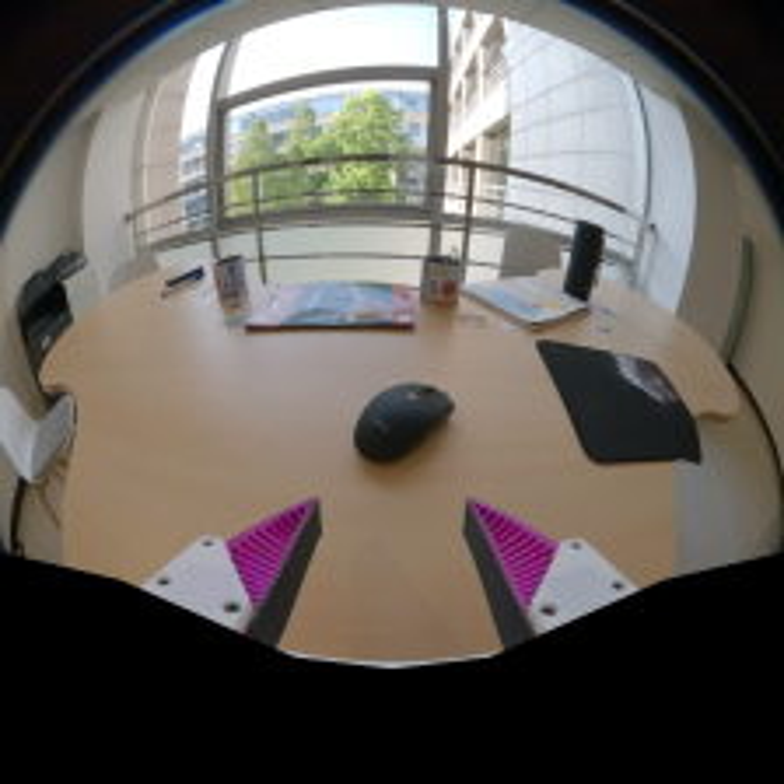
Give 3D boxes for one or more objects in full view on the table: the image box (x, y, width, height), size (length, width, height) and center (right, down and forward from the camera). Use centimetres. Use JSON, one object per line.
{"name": "black computer mouse", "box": [354, 382, 101, 80], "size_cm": [9.4, 5.3, 3.2], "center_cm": [1.0, 2.9, 28.4]}

